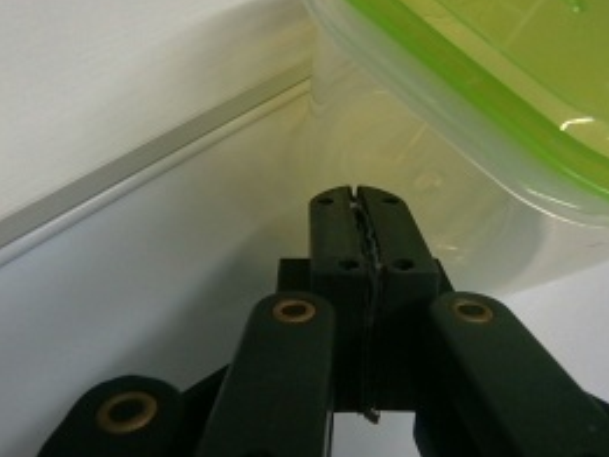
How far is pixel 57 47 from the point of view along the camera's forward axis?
123 mm

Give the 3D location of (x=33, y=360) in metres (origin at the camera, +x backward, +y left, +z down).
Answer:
(-0.102, 0.054, 0.027)

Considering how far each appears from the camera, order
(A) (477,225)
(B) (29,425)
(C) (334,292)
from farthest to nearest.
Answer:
(A) (477,225) → (B) (29,425) → (C) (334,292)

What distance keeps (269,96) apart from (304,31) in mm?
23

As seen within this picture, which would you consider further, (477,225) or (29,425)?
(477,225)

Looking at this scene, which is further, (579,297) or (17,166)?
(579,297)

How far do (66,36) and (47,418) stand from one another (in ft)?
0.295

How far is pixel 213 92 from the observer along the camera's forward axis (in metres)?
0.127

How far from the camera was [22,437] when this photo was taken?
95 mm

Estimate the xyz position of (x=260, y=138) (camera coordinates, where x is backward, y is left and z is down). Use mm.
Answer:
(-141, 12, -25)

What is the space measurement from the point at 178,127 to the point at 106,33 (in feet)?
0.111

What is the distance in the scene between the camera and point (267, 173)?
0.446 ft

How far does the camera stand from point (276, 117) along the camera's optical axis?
14.6cm

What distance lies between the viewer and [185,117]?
0.400ft

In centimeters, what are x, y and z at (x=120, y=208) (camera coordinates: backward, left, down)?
(-12.2, 4.4, -0.5)

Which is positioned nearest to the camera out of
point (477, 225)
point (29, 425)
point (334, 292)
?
point (334, 292)

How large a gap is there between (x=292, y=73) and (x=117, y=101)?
48 mm

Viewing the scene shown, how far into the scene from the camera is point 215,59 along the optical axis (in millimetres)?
133

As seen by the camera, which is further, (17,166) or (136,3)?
(136,3)

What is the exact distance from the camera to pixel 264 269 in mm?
122

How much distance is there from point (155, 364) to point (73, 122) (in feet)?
0.188

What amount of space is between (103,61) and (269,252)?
0.206 feet

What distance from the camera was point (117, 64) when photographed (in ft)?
0.410
